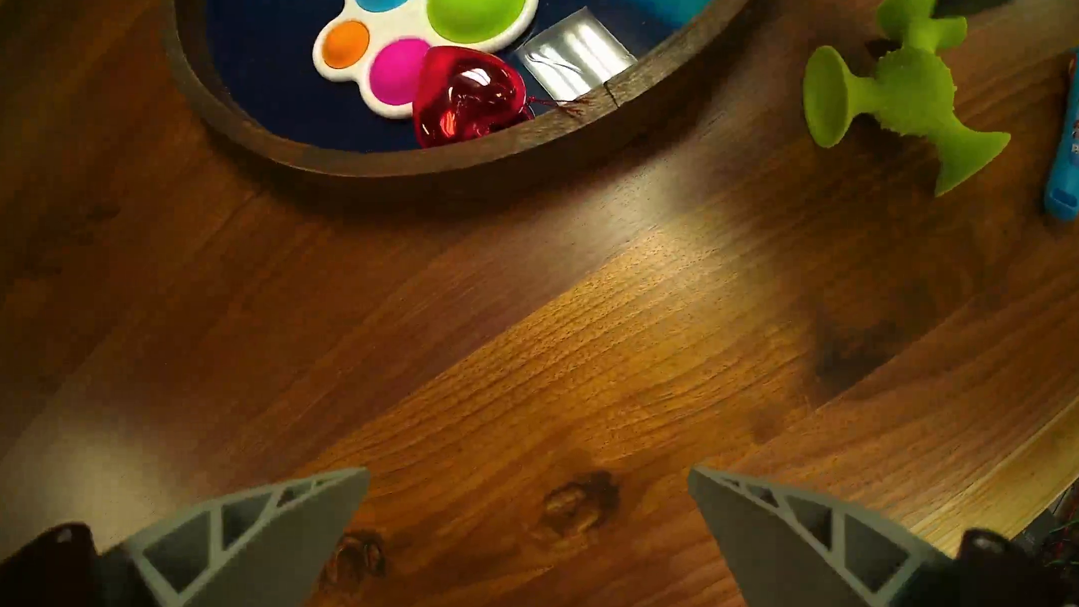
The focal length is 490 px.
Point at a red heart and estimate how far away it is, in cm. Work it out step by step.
Location: (471, 95)
Edge pixels: (412, 102), (520, 76)
Span in the image = sqrt((520 - 412)^2 + (102 - 76)^2) = 111 px
Physical span ≈ 6.0 cm
Distance = focal length * physical span / span in the image = 490 * 6.0 / 111 = 26.5 cm
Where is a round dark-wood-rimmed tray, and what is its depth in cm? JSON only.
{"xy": [614, 112], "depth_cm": 22.3}
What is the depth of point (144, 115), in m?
0.333
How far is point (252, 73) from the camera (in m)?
0.299
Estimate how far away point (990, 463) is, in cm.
22.5
